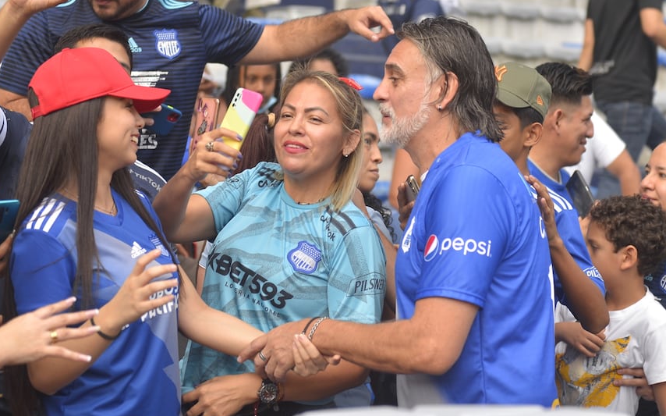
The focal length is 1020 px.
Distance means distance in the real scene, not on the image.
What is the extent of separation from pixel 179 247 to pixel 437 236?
2.12m

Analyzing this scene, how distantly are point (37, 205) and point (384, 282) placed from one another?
110cm

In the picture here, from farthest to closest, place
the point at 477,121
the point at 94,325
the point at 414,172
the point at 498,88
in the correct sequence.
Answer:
the point at 414,172 → the point at 498,88 → the point at 477,121 → the point at 94,325

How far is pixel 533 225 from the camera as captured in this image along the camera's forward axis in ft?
9.11

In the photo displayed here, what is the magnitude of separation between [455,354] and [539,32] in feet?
31.1

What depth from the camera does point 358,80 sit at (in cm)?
819

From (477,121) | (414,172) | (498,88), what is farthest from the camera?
(414,172)

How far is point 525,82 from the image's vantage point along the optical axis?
358cm

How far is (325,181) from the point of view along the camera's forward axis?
11.3 ft

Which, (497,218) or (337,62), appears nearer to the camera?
(497,218)

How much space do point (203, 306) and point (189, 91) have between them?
125 cm

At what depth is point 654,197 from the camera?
13.5 feet

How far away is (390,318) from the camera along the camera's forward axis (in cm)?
375

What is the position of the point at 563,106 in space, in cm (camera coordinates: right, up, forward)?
(95, 42, 420)

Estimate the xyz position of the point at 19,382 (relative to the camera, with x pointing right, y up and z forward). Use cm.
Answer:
(-84, -47, 271)

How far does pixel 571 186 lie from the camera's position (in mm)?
4332

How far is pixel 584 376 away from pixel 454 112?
1285 mm

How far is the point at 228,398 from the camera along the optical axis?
3.15m

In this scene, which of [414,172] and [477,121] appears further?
[414,172]

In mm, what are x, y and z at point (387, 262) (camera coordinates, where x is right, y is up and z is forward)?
(189, -187, 3492)

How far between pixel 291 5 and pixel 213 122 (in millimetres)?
6447

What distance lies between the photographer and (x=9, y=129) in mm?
3408
